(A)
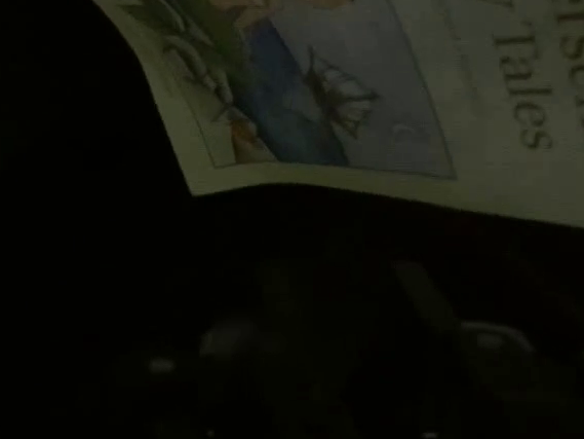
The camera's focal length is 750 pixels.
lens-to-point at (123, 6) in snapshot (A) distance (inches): 11.1
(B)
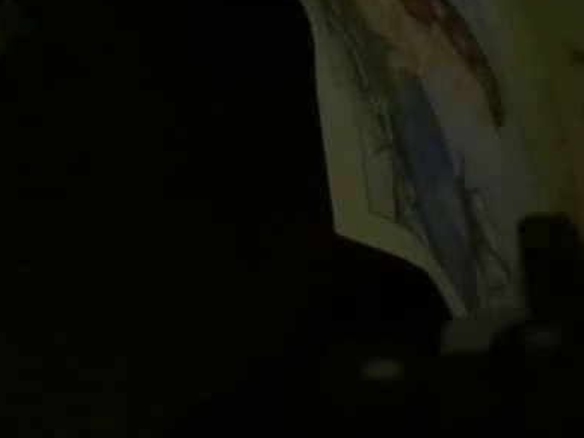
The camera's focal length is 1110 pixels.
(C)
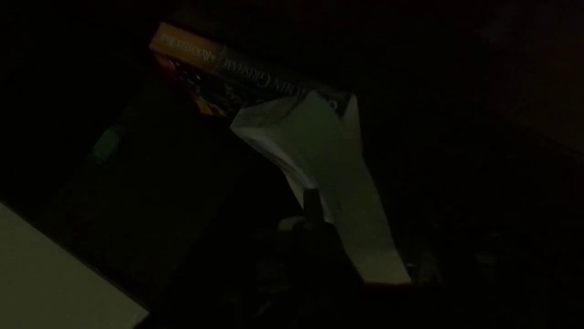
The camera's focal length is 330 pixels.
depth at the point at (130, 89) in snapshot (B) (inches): 15.2
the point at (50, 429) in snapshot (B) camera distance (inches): 15.4
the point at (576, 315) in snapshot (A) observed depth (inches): 15.1
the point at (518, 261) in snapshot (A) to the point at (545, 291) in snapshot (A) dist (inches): 0.8
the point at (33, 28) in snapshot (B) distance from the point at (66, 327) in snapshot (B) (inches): 3.9
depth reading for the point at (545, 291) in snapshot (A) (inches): 15.2
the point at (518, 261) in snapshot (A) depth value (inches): 15.1
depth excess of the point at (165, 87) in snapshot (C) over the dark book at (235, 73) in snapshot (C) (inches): 5.4
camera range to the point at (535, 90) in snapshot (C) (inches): 6.3
